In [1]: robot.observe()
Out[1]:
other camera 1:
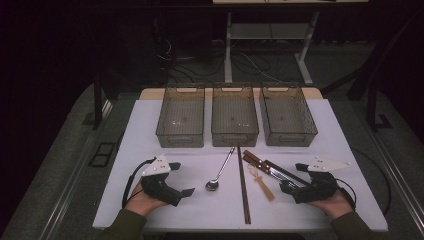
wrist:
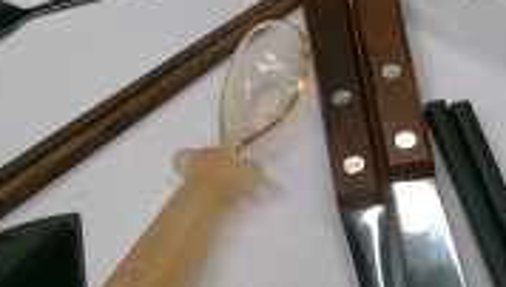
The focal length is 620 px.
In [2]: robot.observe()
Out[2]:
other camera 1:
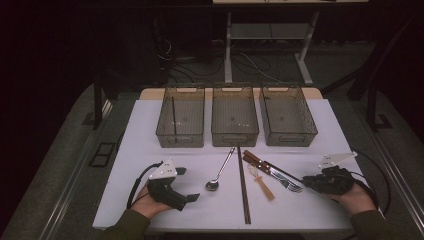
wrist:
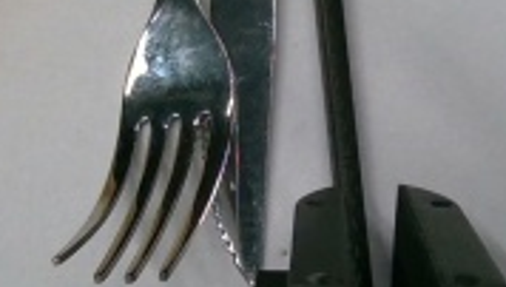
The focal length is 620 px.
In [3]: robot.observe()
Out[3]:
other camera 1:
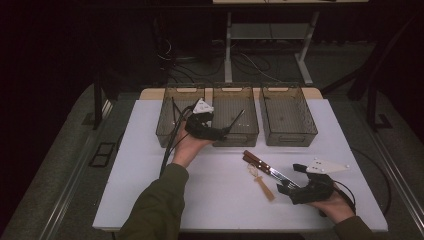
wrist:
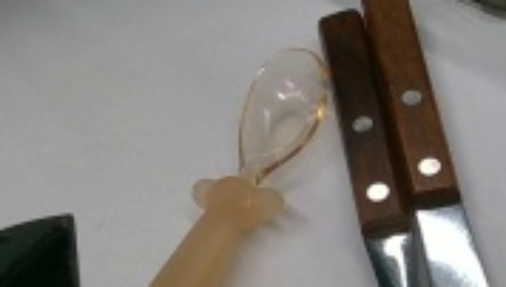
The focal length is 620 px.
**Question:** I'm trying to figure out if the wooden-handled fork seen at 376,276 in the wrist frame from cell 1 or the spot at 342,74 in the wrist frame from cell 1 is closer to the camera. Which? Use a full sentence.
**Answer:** Of the wooden-handled fork seen at 376,276 in the wrist frame from cell 1 and the spot at 342,74 in the wrist frame from cell 1, the one in front from the camera's view is the wooden-handled fork seen at 376,276 in the wrist frame from cell 1.

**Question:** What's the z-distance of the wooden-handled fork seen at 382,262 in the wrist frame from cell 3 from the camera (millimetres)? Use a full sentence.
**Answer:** The range from the camera to the wooden-handled fork seen at 382,262 in the wrist frame from cell 3 is 150 millimetres.

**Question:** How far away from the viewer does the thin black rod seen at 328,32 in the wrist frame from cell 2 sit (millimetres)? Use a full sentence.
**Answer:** From the lens, the thin black rod seen at 328,32 in the wrist frame from cell 2 is about 131 millimetres away.

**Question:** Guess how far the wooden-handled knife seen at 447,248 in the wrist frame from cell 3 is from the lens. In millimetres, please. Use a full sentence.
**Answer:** Looking through the camera, the wooden-handled knife seen at 447,248 in the wrist frame from cell 3 is about 150 millimetres away.

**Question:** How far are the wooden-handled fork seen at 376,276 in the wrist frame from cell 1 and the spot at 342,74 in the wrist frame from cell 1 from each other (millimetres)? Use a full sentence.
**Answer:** A straight line from the wooden-handled fork seen at 376,276 in the wrist frame from cell 1 to the spot at 342,74 in the wrist frame from cell 1 would be 68 millimetres long.

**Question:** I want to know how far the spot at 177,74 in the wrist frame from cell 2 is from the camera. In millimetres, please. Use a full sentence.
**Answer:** Seen from the camera, the spot at 177,74 in the wrist frame from cell 2 lies at a depth of 131 millimetres.

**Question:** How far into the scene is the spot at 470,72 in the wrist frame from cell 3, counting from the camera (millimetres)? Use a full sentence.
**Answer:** The depth of the spot at 470,72 in the wrist frame from cell 3 is 200 millimetres.

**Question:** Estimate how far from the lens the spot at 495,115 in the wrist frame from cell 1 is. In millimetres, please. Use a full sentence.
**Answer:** The spot at 495,115 in the wrist frame from cell 1 sits 180 millimetres from the camera.

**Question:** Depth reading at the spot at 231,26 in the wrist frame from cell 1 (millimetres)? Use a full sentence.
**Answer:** From where the picture was taken, the spot at 231,26 in the wrist frame from cell 1 is about 225 millimetres away.

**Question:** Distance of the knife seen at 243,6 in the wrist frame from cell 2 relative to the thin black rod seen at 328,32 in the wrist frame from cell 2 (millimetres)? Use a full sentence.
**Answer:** The segment joining the thin black rod seen at 328,32 in the wrist frame from cell 2 and the knife seen at 243,6 in the wrist frame from cell 2 has a length of 20 millimetres.

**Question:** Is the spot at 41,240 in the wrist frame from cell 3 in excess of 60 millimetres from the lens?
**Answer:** yes

